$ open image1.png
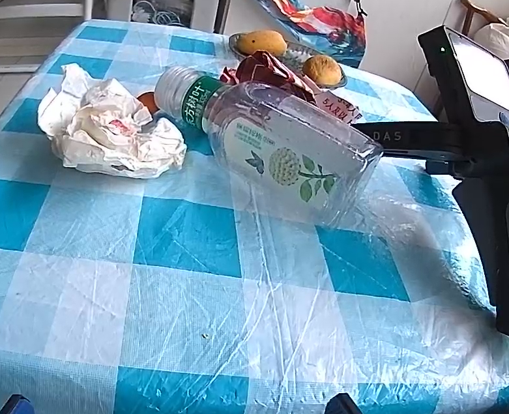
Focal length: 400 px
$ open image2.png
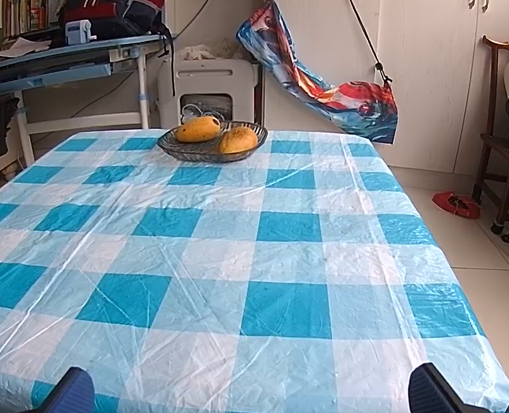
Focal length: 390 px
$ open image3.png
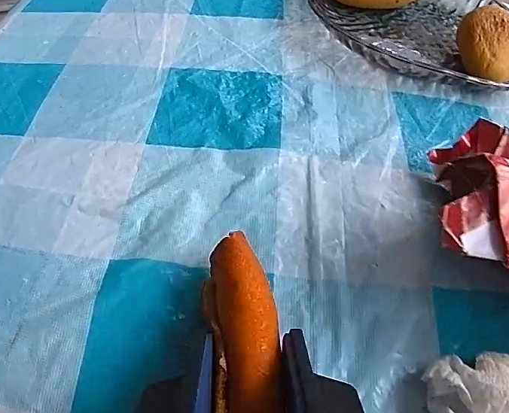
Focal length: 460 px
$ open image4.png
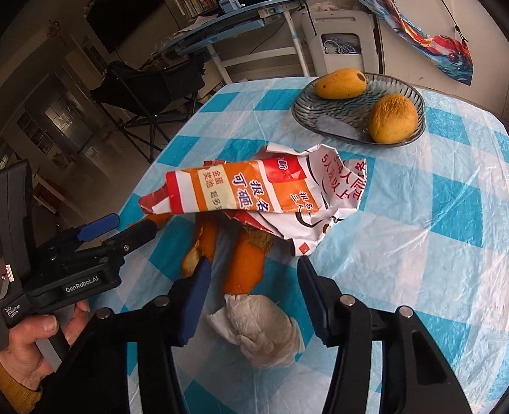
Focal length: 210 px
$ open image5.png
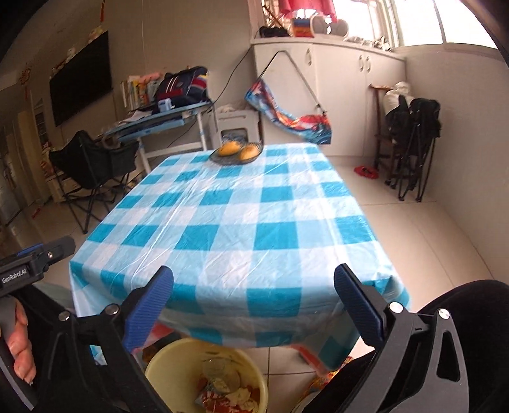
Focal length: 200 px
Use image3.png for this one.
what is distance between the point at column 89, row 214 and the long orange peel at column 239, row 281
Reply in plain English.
Roughly 6.7 cm.
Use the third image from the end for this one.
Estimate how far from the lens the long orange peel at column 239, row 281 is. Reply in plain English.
That's 12.0 cm.
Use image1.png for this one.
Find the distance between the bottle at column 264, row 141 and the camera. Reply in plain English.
The bottle at column 264, row 141 sits about 24.7 cm away.
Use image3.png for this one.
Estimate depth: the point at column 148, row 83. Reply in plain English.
Depth: 20.6 cm.
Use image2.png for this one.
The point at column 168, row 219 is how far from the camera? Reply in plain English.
The depth is 34.9 cm.
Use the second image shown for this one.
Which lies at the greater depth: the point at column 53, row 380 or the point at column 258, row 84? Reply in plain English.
Looks like the point at column 258, row 84.
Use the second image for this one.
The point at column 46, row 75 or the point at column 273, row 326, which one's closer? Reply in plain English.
The point at column 273, row 326 sits closer.
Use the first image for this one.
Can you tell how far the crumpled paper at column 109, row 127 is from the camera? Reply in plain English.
Maybe 21.8 cm.
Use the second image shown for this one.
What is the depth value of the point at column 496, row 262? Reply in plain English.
Depth: 107.0 cm.
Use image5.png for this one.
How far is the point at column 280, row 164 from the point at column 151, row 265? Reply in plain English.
About 34.6 cm apart.
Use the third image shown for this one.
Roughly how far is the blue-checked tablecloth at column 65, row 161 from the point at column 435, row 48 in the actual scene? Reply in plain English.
About 20.8 cm, straight-line.
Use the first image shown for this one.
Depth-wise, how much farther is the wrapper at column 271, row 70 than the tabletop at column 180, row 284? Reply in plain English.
8.9 cm.
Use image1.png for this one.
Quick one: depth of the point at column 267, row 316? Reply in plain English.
Looks like 18.5 cm.
